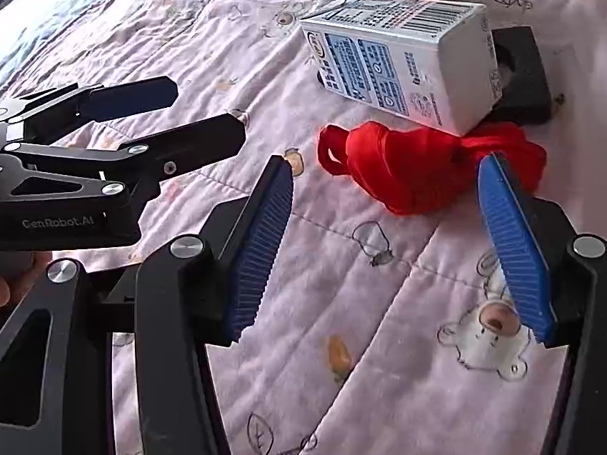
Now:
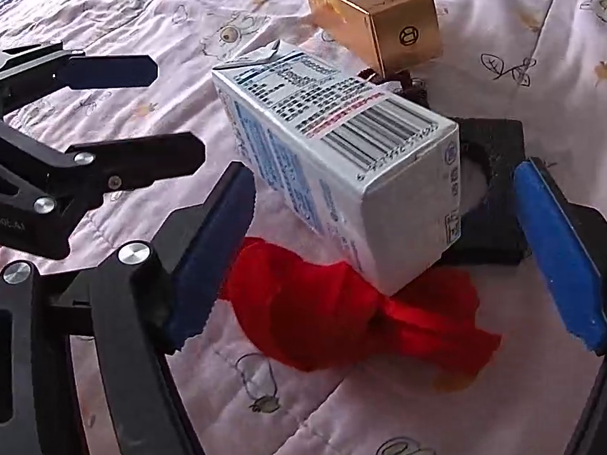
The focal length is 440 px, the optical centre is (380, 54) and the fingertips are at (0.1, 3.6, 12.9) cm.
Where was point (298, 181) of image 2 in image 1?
[384, 71]
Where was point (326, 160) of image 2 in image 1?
[408, 36]
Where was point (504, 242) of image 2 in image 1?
[536, 100]
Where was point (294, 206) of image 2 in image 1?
[379, 102]
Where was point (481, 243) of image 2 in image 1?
[518, 103]
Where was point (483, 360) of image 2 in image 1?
[539, 170]
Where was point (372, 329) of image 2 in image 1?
[455, 167]
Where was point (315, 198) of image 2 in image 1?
[399, 77]
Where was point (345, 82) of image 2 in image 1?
[405, 1]
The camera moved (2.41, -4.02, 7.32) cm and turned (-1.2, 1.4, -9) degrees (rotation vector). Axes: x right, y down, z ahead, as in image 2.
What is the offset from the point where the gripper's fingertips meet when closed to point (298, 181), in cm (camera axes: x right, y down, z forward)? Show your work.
Match in image 1: (384, 71)
Lens distortion: small
Corrected for the turn = (384, 71) rotated by (1.2, -1.4, 9) degrees = (371, 61)
Disparity in y = 61 − 181 = -120 px
Pixels from centre = 61 − 54 = 7 px
Depth = (focal length × move down − pixels from centre × move ahead) ÷ disparity = (440 × (-4.02) − 7 × 7.32) ÷ (-120) = (-1768.8 − 51.24) ÷ (-120) = -1820.04 ÷ (-120) = 15.2 cm
Right of the camera ≈ -3.0 cm
Down from the camera ≈ 4.6 cm
Offset = (right, down, depth) − fingertips = (-3.0, 4.6, 15.2) − (0.1, 3.6, 12.9) = (-3.1, 1.0, 2.3) cm
Is that point where the fingertips would close? no
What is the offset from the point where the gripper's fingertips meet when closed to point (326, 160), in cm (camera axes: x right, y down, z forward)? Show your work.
Match in image 1: (408, 36)
Lens distortion: small
Corrected for the turn = (408, 36) rotated by (1.2, -1.4, 9) degrees = (400, 31)
Disparity in y = 31 − 160 = -129 px
Pixels from centre = 31 − 54 = -23 px
Depth = (focal length × move down − pixels from centre × move ahead) ÷ disparity = (440 × (-4.02) − (-23) × 7.32) ÷ (-129) = (-1768.8 − (-168.36)) ÷ (-129) = -1600.44 ÷ (-129) = 12.4 cm
Right of the camera = (x − centre x) × depth ÷ focal length = (326 − 380) × 12.4 ÷ 440 = -1.5 cm
Down from the camera = (y − centre y) × depth ÷ focal length = (160 − 54) × 12.4 ÷ 440 = 3.0 cm
Offset = (right, down, depth) − fingertips = (-1.5, 3.0, 12.4) − (0.1, 3.6, 12.9) = (-1.6, -0.6, -0.5) cm
Is that point where the fingertips would close? yes
